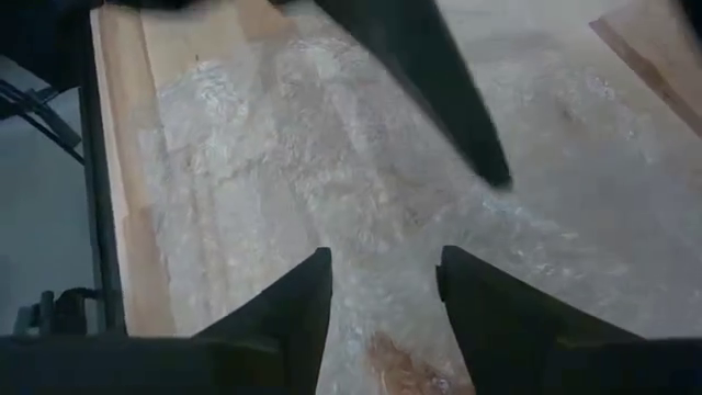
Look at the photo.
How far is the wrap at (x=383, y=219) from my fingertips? 109 millimeters
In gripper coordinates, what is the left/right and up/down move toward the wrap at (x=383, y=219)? right 8 millimeters, down 33 millimeters
